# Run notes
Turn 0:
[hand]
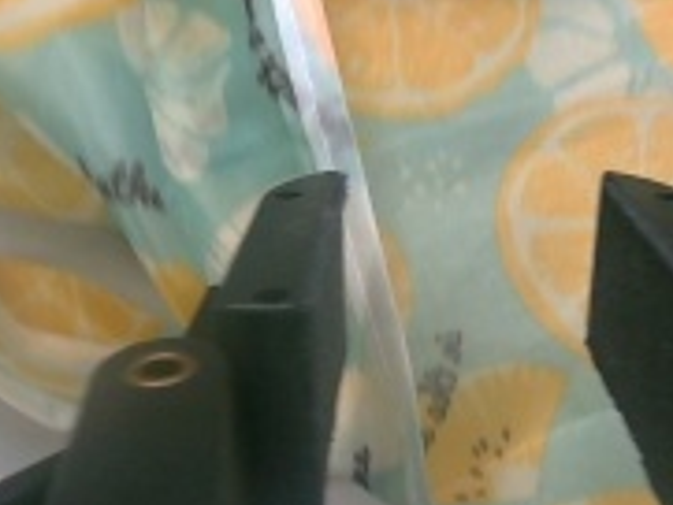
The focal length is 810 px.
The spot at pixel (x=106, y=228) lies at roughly 7 in from the camera.
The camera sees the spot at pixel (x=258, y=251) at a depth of 4 in.
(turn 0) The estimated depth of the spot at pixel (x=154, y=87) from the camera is 5 in.
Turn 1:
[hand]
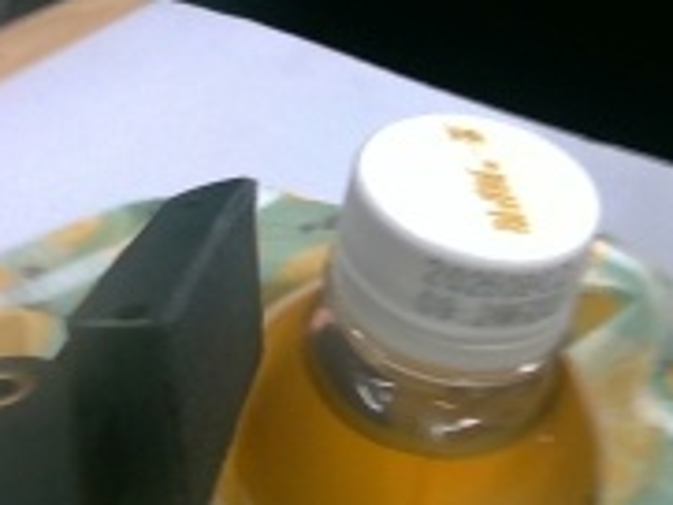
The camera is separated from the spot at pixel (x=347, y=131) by 16 in.
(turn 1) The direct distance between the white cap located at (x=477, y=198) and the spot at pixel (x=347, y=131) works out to 13 in.
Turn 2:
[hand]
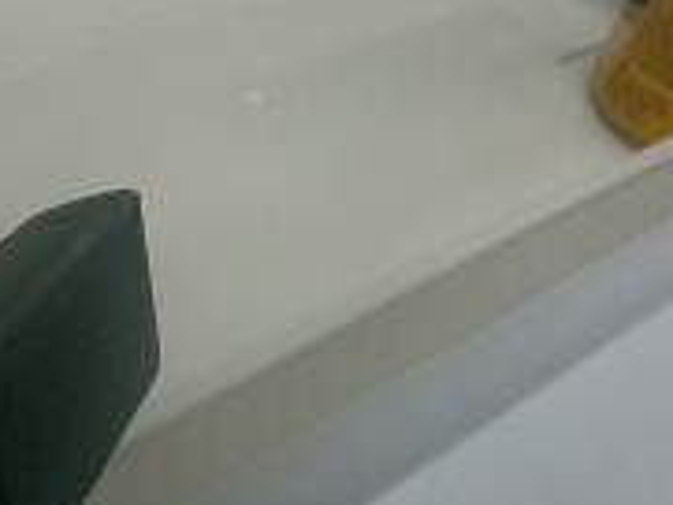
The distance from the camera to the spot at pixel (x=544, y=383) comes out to 7 in.
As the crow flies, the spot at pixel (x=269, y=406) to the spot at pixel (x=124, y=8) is 6 in.
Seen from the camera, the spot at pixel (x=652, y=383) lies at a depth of 7 in.
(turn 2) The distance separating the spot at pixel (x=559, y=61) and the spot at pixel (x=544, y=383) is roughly 5 in.
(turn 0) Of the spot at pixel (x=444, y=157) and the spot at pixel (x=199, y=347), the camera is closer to the spot at pixel (x=199, y=347).
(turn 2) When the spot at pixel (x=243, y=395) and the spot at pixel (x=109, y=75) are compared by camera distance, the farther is the spot at pixel (x=109, y=75).
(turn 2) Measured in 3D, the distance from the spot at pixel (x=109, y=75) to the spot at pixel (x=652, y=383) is 7 in.
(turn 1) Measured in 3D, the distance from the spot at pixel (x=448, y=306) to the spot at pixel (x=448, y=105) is 15 in.
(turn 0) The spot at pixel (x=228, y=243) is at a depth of 5 in.
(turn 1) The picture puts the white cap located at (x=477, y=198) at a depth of 4 in.
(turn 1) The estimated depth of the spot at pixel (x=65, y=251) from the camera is 11 in.
